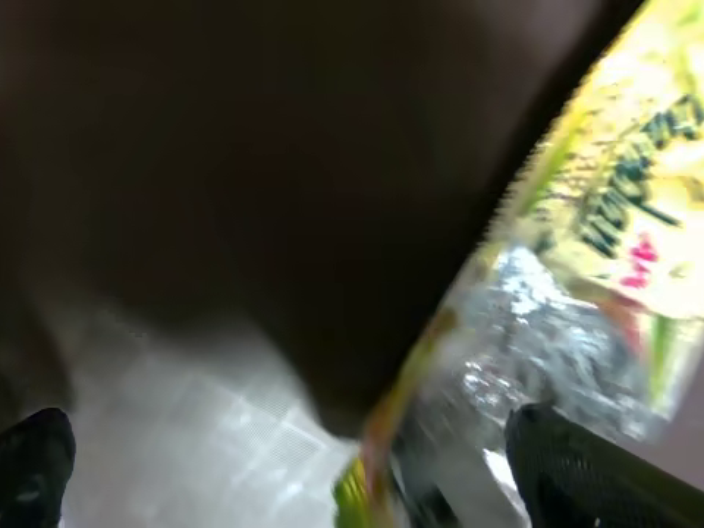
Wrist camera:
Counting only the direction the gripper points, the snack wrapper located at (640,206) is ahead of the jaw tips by 0.9 inches.
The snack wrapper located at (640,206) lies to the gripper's right.
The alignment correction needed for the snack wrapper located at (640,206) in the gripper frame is 2.9 inches to the right and 1.6 inches up.
